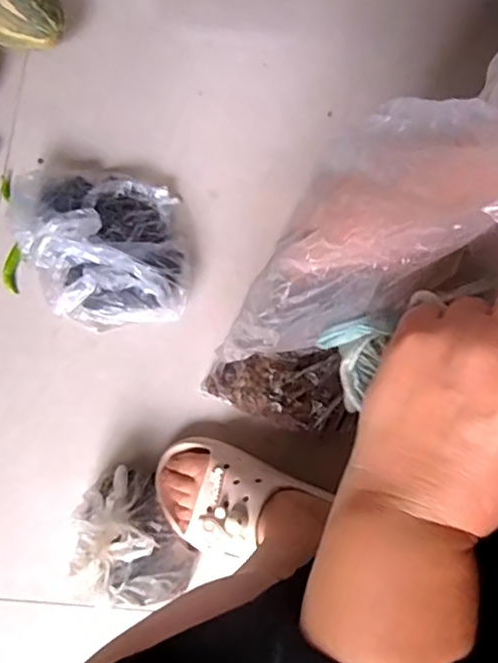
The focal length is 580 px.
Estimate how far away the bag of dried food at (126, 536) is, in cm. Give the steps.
Edges: (125, 464), (125, 607)
True span ≈ 14.1 cm
Apparent span = 607 - 464 = 143 px
Depth = focal length · true span / apparent span = 580 · 14.1 / 143 = 57.2 cm
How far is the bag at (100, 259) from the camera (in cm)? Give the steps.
Edges: (19, 250), (188, 250)
True span ≈ 18.6 cm
Apparent span = 188 - 19 = 169 px
Depth = focal length · true span / apparent span = 580 · 18.6 / 169 = 63.8 cm
